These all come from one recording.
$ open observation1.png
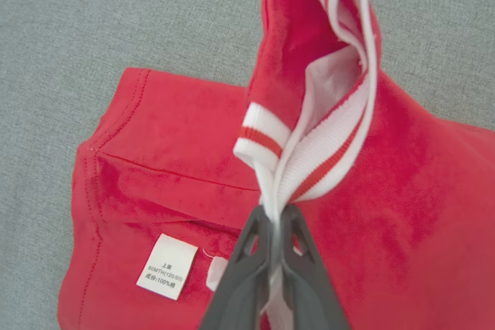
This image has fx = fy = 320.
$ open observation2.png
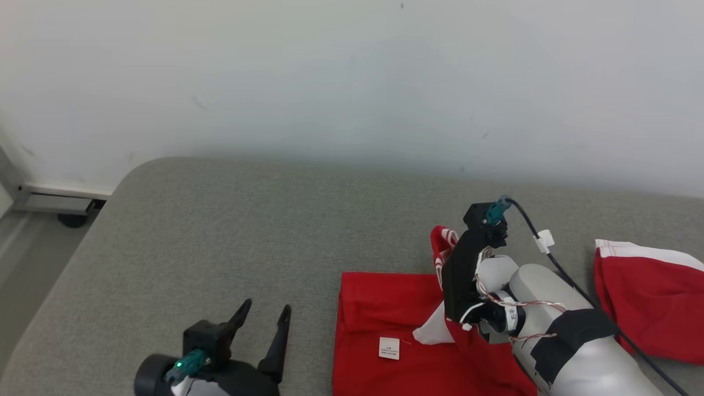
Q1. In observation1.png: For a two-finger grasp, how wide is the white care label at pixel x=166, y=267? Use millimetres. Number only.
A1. 25

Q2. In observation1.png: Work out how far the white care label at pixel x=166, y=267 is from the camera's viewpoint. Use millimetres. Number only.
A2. 181

